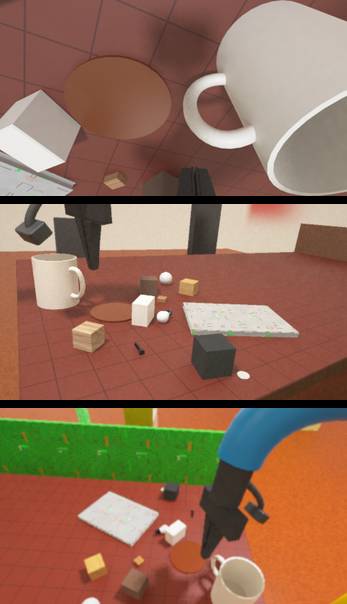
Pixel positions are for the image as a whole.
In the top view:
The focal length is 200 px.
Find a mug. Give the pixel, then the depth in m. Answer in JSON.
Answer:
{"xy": [281, 92], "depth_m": 0.092}

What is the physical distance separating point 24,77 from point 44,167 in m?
0.08

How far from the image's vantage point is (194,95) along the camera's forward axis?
0.14 m

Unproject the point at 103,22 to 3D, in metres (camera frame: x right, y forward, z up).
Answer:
(-0.054, 0.152, 0.059)

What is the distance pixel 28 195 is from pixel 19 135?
0.18 metres

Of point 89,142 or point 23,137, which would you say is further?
point 89,142

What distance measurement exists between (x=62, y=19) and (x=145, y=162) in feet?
0.62

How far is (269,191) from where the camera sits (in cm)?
33.3

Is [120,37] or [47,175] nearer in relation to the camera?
[120,37]

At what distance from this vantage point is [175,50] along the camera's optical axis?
0.17m

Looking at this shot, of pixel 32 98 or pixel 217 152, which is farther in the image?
pixel 217 152

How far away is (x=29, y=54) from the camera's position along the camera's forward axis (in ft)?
0.54

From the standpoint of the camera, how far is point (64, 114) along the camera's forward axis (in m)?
0.20

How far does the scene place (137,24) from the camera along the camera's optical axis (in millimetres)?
155

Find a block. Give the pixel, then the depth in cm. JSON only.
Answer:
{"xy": [37, 132], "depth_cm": 16.4}

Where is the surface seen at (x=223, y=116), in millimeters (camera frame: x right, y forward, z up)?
(56, 222, -21)

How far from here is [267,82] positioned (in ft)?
0.34

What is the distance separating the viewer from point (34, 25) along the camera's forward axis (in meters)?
0.15

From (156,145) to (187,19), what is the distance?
0.500 feet

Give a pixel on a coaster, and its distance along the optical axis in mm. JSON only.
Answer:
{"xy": [118, 97], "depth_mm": 191}
